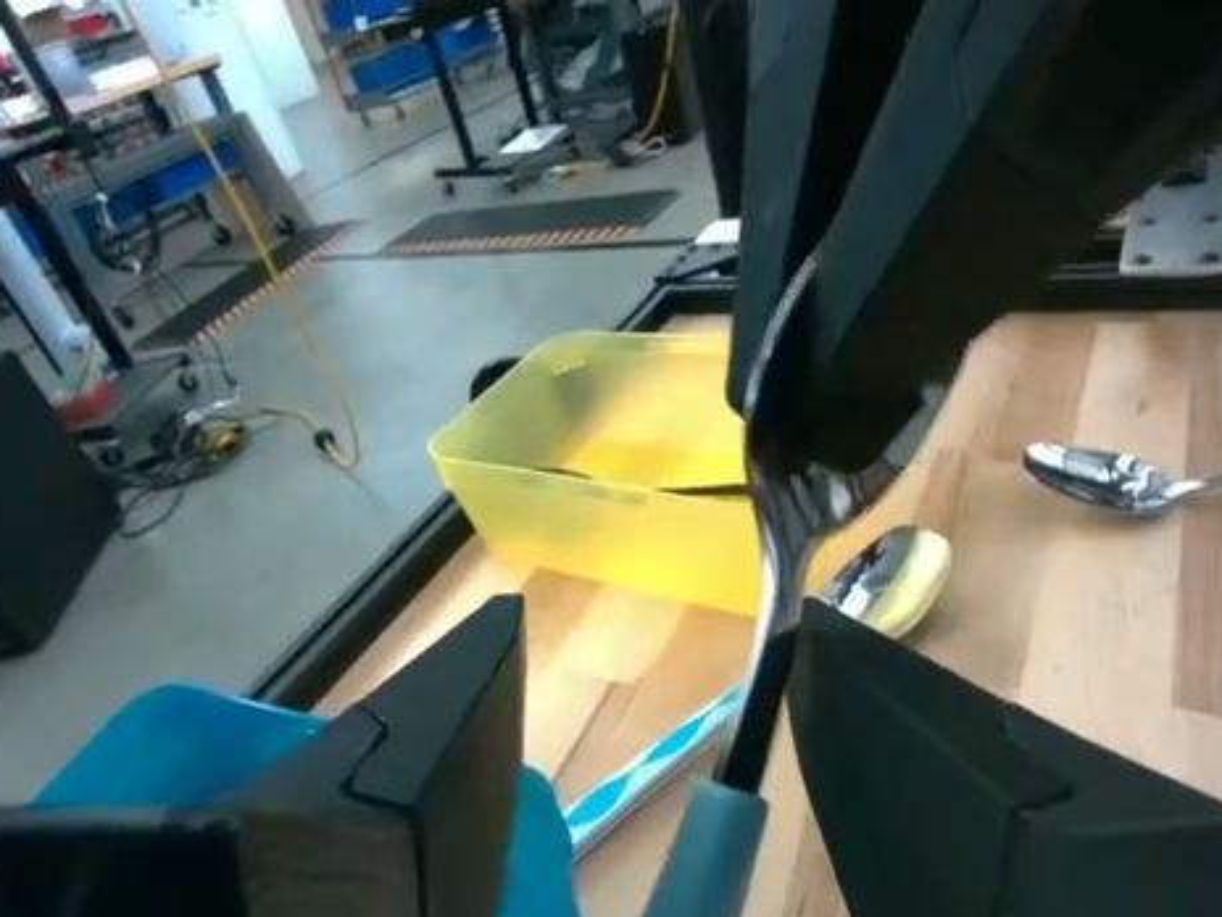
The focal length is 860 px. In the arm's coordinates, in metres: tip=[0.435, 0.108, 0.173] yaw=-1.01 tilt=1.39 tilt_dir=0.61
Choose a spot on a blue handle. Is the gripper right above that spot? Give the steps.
Blue handle: pixel (722, 841)
Spot straight below the gripper: below the picture
Gap right in the picture ≈ 0.003 m
Gap up in the picture ≈ -0.030 m (as if seen from straight overhead; perspective puts the point's pixel above the landing spot)
Picture right, in the arm's axes = (cos(yaw), sin(yaw)) = (cos(-1.01), sin(-1.01)) = (0.532, -0.847)
Picture up, in the arm's axes = (-sin(yaw), cos(yaw)) = (0.847, 0.532)
Move = gap right · picture right + gap up · picture up = 0.003 · (0.532, -0.847) + (-0.030) · (0.847, 0.532) = (-0.024, -0.019) m
Target = tip + move = (0.435, 0.108) + (-0.024, -0.019) = (0.411, 0.089) m
Length of the move = √((-0.024)² + (-0.019)²) = 0.031 m
Lined up (within 0.02 m)? 0.031 ≥ 0.02, so no
